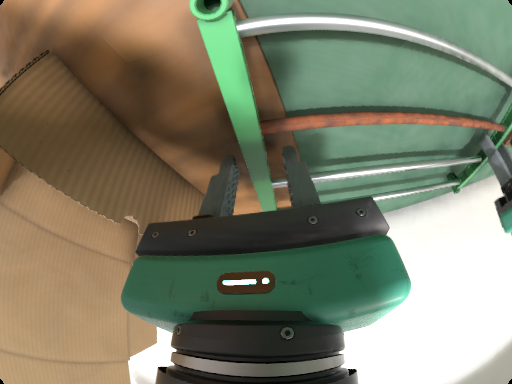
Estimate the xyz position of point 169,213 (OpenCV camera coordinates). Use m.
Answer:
(-0.087, 0.022, 0.179)

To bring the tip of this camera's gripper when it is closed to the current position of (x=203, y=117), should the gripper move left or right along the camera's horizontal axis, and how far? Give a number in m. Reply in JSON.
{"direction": "left", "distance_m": 0.047}

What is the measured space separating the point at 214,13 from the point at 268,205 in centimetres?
18.3

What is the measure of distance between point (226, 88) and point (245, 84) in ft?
0.034

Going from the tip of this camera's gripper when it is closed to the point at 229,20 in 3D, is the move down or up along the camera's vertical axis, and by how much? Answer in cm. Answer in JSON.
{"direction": "up", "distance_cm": 4.7}

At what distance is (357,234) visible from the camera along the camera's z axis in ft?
0.202

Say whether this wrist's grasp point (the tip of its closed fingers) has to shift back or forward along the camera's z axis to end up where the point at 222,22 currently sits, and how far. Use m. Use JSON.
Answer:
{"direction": "back", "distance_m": 0.104}

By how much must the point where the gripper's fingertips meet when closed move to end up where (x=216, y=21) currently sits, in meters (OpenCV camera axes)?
(-0.020, -0.046, -0.105)

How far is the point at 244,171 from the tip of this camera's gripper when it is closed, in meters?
0.054

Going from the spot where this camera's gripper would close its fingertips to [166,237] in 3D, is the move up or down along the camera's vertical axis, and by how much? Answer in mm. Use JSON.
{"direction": "down", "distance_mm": 48}

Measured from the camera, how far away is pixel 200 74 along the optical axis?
0.112m

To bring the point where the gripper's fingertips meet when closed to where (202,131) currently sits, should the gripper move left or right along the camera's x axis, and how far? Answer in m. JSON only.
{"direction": "left", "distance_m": 0.051}

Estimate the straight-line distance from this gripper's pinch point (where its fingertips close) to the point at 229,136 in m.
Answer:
0.036

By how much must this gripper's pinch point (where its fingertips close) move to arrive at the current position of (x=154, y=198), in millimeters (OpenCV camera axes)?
(-99, 33, 1)

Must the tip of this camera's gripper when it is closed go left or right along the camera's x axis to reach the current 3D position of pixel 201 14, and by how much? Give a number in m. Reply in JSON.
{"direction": "left", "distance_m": 0.026}

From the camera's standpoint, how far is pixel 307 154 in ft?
0.632

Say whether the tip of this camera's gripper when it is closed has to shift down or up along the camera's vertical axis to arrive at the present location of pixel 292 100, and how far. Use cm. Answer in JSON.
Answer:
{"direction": "up", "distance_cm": 4.4}

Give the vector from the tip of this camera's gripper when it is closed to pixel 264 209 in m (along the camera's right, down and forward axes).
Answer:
(0.006, 0.047, 0.055)

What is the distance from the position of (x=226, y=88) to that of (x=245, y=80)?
11mm

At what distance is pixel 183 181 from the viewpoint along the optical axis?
0.213 m
